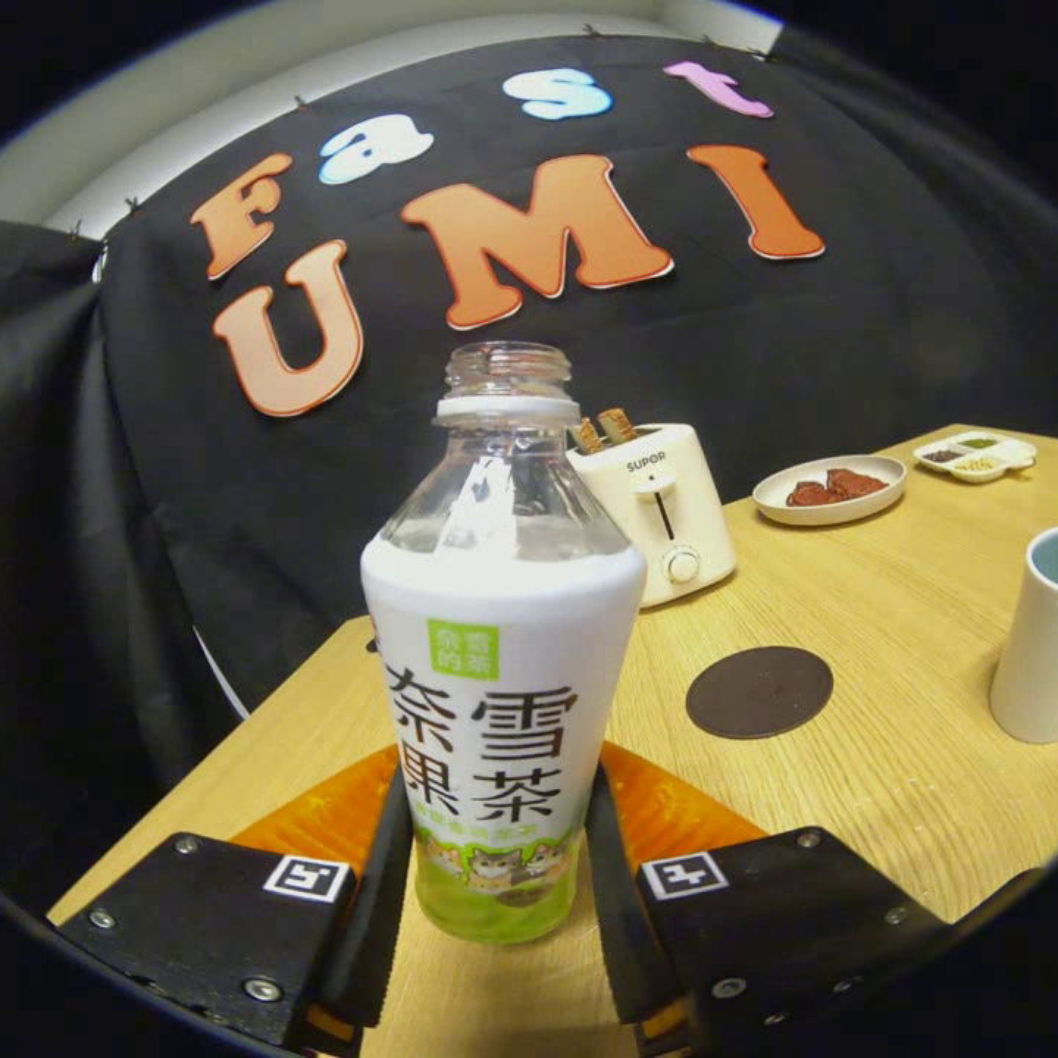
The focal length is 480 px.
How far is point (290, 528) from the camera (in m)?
0.768
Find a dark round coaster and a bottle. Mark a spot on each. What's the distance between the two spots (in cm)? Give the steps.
Dark round coaster: pixel (758, 692), depth ≈ 25.1 cm
Bottle: pixel (504, 567), depth ≈ 7.8 cm
Offset in the image plane ≈ 18.5 cm
Depth offset = 25.1 - 7.8 = 17.3 cm
Total distance = sqrt(offset in the image plane^2 + depth offset^2) = sqrt(18.5^2 + 17.3^2) = 25.3 cm
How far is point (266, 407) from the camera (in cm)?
70.4
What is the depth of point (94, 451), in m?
0.669
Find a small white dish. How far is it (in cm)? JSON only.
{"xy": [882, 468], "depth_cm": 44.5}
